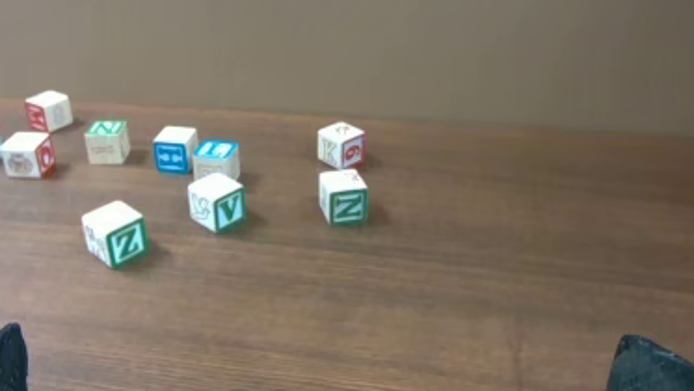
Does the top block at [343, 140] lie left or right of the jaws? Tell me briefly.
Easy: right.
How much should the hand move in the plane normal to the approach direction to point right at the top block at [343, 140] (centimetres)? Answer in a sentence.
The alignment correction needed for the top block at [343, 140] in the gripper's own frame is 1.9 centimetres to the right and 14.5 centimetres down.
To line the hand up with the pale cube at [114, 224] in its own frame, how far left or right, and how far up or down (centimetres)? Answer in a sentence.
Shift 13.8 centimetres to the left and 14.7 centimetres down.
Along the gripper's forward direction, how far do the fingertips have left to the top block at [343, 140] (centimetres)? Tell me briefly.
Close to 40.6 centimetres.
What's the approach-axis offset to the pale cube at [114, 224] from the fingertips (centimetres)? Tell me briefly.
Looks like 27.3 centimetres.
